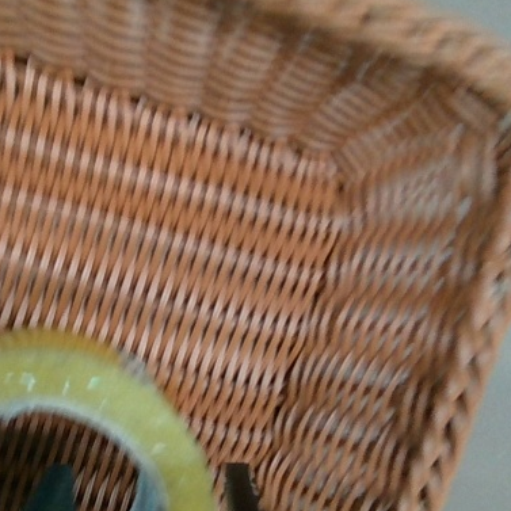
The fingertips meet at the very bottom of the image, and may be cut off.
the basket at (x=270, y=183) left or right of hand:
Right
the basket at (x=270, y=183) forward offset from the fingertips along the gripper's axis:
4.2 centimetres
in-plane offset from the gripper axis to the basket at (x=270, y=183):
Right: 4.4 centimetres, then up: 9.9 centimetres
